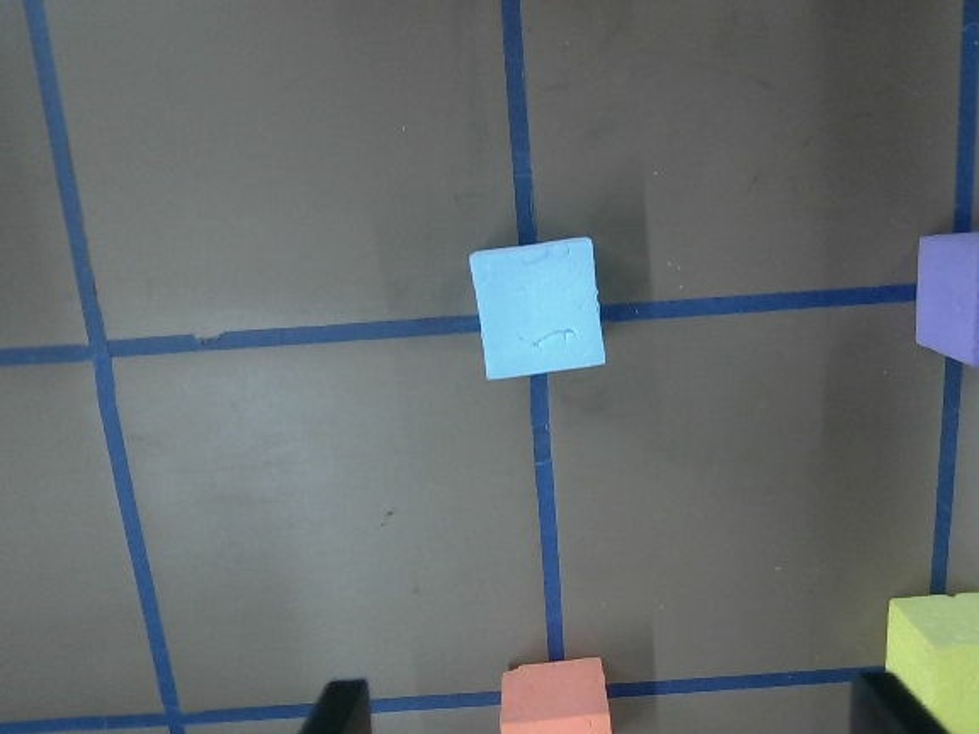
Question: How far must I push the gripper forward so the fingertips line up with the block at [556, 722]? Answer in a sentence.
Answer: Measured along the approach axis, the fingertips are short of the block at [556, 722] by 260 millimeters.

